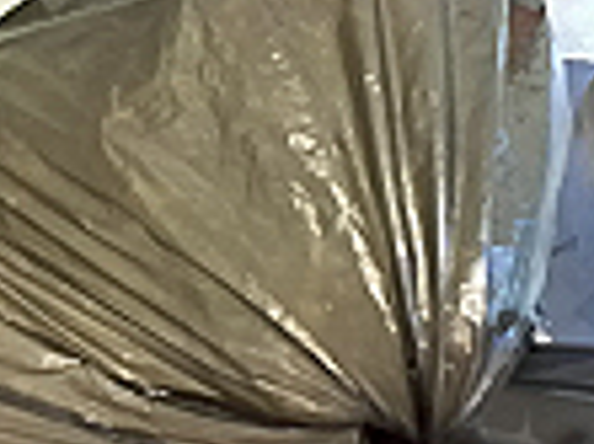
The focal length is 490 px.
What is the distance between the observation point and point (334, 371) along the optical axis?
0.124 metres

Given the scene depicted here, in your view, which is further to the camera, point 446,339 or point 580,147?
point 580,147

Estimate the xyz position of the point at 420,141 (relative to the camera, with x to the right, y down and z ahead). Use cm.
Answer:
(3.2, -2.1, 12.5)

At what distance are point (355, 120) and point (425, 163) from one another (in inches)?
0.84

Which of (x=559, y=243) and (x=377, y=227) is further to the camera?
(x=559, y=243)

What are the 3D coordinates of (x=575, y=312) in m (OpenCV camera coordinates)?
(0.298, 0.098, 0.513)

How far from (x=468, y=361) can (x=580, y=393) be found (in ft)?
0.226

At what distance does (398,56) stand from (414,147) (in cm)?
2.5

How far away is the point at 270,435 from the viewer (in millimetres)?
126

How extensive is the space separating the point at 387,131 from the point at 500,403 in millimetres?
107

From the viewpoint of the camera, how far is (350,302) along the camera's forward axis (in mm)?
124

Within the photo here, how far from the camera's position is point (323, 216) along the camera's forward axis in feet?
0.416

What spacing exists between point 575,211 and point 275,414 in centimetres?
49.1

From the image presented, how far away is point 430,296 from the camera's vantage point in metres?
0.122

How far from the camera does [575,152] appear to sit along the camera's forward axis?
19.86 inches

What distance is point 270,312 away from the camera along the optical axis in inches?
5.04

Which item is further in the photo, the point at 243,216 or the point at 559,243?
the point at 559,243

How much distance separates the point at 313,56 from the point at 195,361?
0.089 meters

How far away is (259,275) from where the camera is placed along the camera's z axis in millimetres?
129

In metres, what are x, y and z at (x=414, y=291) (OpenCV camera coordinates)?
(0.030, 0.018, 0.122)

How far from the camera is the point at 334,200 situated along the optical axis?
4.98 inches
